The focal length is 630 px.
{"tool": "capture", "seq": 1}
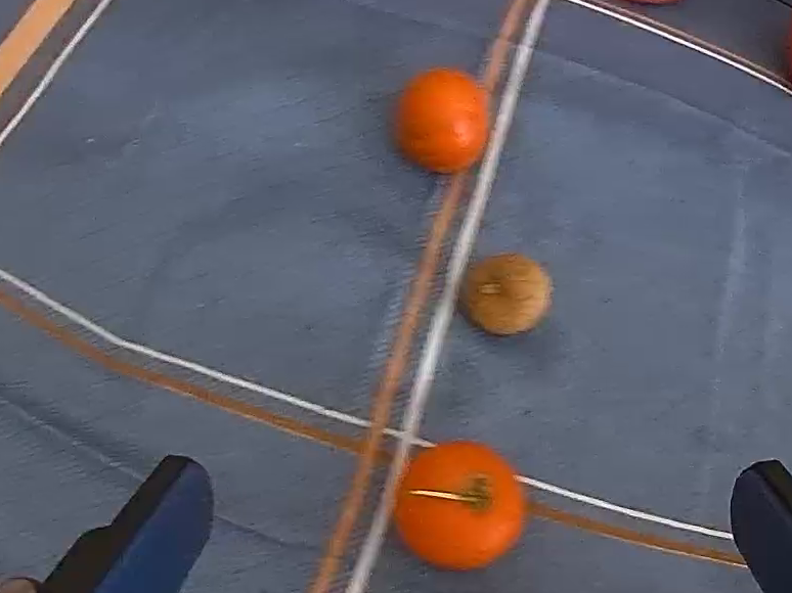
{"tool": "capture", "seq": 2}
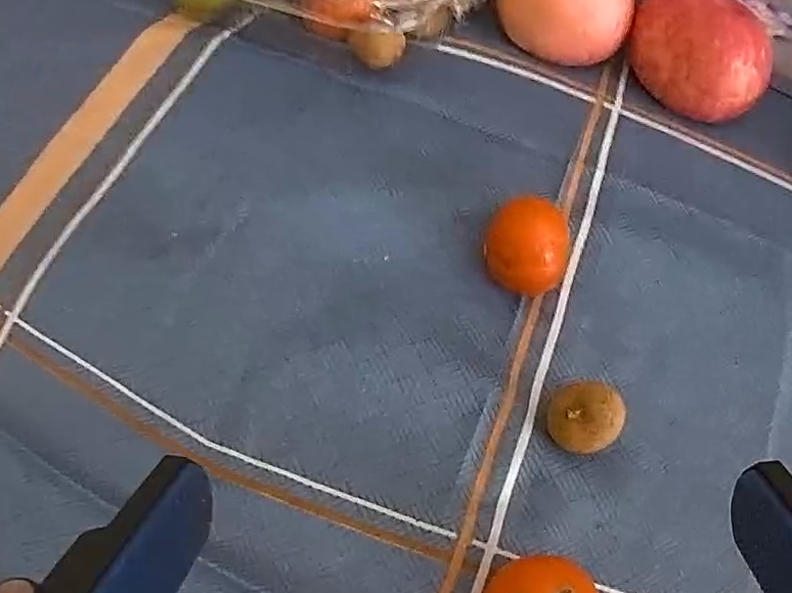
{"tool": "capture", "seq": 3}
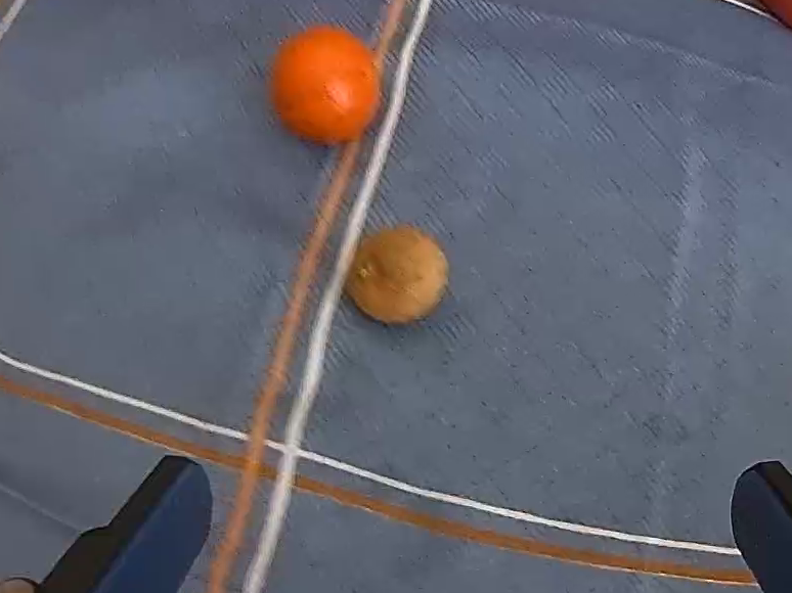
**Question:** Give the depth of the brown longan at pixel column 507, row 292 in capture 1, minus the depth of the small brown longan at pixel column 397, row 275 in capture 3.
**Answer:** 31 millimeters

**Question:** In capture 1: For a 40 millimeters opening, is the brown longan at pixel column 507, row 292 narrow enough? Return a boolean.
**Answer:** true

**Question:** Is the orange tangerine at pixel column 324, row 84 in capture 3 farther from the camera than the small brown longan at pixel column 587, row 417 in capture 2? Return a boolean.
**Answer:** false

